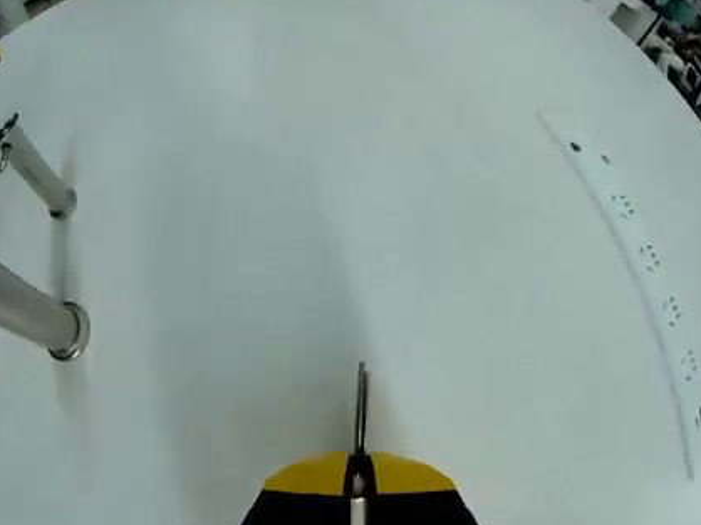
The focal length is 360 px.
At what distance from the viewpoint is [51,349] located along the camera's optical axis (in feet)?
0.351

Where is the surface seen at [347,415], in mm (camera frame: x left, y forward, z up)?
(1, 127, -58)

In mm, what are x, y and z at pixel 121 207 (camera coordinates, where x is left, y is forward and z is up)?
(113, 150, 30)

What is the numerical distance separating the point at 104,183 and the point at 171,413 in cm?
12.5

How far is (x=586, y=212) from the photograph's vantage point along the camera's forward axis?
0.195 m

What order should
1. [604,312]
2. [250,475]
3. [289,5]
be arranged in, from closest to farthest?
1. [250,475]
2. [604,312]
3. [289,5]

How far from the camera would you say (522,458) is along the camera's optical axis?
5.01 inches

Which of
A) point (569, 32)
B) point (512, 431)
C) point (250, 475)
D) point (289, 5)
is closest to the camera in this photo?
point (250, 475)

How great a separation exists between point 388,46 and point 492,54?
0.331ft

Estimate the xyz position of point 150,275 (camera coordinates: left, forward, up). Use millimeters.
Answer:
(87, 138, -4)

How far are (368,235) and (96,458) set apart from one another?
0.156 meters

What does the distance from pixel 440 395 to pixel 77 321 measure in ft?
0.517

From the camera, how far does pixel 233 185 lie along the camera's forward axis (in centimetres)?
16.3

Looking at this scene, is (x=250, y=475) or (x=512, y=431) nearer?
(x=250, y=475)

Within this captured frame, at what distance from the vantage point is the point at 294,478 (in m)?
0.082

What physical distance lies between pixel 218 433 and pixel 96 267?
96 millimetres

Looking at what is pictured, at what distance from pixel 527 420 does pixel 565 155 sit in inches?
7.31

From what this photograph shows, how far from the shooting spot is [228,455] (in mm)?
114

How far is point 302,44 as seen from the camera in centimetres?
22.1

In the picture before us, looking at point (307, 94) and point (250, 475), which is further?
point (307, 94)

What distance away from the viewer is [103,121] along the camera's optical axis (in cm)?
17.3

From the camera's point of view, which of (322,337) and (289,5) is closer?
(322,337)

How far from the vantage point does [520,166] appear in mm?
199
